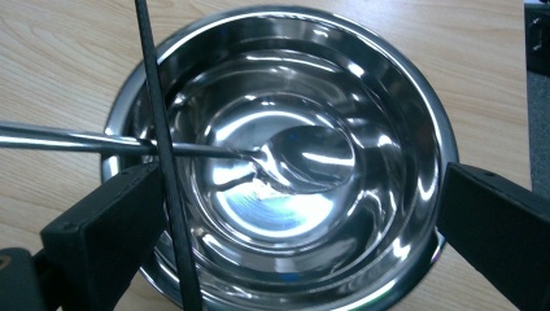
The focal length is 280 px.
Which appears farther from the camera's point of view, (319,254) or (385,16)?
(385,16)

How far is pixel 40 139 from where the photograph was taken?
0.288 feet

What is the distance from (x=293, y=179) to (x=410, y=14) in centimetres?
16.3

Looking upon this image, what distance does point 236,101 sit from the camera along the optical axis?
0.152 meters

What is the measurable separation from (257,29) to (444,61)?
138 millimetres

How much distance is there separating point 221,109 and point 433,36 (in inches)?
6.45

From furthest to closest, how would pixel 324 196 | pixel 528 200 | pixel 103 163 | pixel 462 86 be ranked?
pixel 462 86, pixel 324 196, pixel 103 163, pixel 528 200

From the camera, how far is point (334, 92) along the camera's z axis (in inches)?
5.88

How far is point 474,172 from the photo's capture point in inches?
2.99

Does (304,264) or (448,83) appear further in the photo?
(448,83)

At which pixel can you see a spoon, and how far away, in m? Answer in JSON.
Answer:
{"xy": [305, 158], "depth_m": 0.142}

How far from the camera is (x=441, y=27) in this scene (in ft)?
0.674

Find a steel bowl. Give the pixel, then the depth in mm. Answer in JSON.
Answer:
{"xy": [415, 97], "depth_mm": 122}

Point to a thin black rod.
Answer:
[161,149]

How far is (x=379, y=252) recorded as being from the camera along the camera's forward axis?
10.9cm

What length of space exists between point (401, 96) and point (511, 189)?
0.069m

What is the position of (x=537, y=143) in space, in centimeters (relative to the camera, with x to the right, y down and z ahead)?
(85.9, -3.9, 91.4)

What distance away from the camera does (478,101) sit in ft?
0.599

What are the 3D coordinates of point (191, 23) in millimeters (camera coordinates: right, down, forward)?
(-38, -59, 127)

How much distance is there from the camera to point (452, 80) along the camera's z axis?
188 mm
